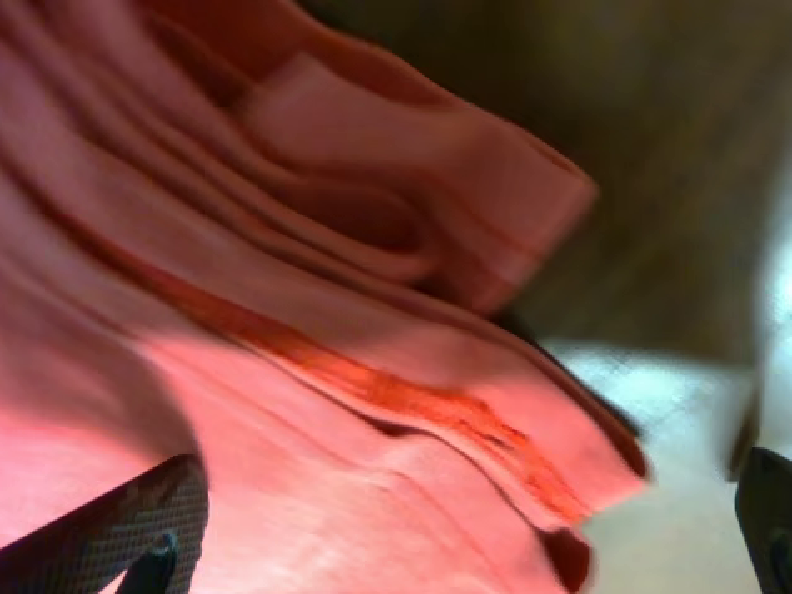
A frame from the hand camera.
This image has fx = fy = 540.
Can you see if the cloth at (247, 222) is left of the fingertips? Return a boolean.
True
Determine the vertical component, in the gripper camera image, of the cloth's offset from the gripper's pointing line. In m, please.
Up: 0.054 meters.
